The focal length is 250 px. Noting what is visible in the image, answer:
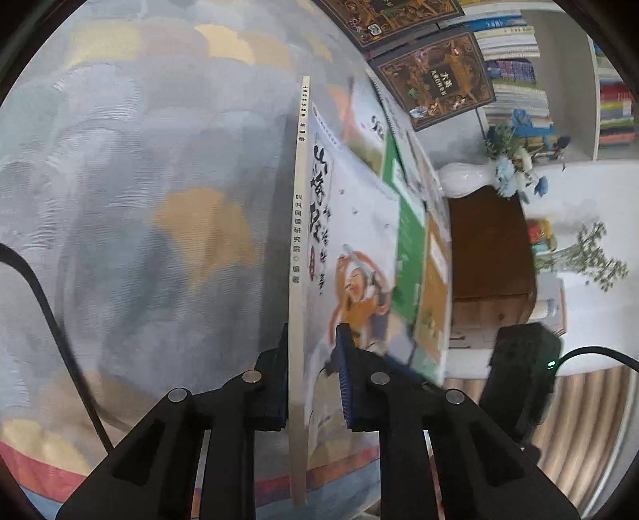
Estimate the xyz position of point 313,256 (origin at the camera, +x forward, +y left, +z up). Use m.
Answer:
(0.147, 0.002, 0.006)

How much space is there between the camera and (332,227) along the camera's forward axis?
164 millimetres

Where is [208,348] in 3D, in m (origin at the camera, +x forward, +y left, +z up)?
(0.101, 0.049, -0.037)

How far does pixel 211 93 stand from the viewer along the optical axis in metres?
0.106

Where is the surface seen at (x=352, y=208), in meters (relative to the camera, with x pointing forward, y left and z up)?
(0.185, -0.027, 0.045)

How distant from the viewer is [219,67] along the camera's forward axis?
10.9 cm

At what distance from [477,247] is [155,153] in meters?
0.685

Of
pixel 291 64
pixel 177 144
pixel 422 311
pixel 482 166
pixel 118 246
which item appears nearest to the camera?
pixel 118 246

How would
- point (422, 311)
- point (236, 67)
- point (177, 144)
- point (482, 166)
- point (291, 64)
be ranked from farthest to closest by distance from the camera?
point (482, 166) > point (422, 311) > point (291, 64) > point (236, 67) > point (177, 144)

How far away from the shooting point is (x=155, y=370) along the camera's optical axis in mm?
80

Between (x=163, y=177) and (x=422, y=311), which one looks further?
(x=422, y=311)

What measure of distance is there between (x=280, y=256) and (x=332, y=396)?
10.3 centimetres

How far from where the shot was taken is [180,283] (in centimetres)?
9.5

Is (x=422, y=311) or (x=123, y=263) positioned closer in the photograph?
(x=123, y=263)

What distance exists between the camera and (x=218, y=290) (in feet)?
0.356

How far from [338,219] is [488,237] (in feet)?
1.897

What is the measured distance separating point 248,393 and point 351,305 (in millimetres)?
117

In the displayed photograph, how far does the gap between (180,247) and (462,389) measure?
189.7cm

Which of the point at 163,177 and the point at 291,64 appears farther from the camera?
the point at 291,64

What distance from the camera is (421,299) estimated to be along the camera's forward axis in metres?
0.292

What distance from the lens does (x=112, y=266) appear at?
7.2 cm

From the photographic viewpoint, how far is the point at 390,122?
29.9 cm

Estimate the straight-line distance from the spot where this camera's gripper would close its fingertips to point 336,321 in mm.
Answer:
32

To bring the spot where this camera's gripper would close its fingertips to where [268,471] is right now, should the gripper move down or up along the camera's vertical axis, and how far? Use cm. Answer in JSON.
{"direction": "down", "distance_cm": 9.1}

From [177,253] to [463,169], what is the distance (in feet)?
2.084

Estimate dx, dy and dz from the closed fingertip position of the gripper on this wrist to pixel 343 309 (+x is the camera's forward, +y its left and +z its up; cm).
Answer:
(3.5, -1.9, 0.6)

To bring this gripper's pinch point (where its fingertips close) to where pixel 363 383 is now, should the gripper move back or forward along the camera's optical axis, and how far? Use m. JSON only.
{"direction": "back", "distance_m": 0.054}
